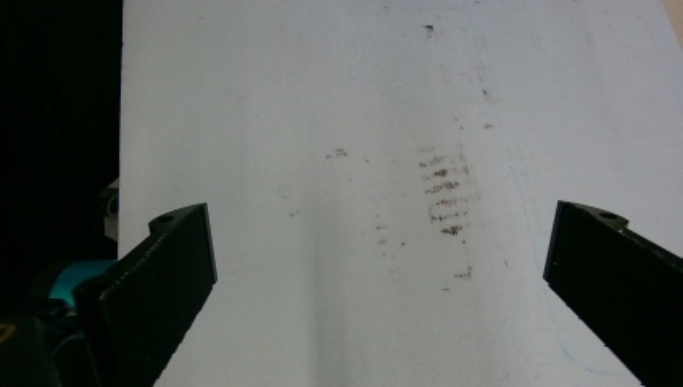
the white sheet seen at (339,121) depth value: 28.0 centimeters.
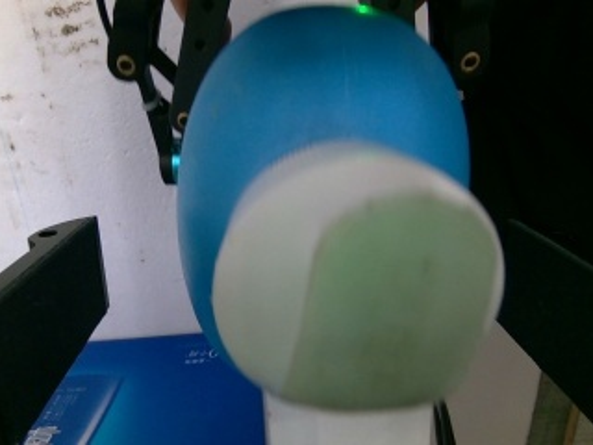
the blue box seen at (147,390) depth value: 24.5 centimeters.
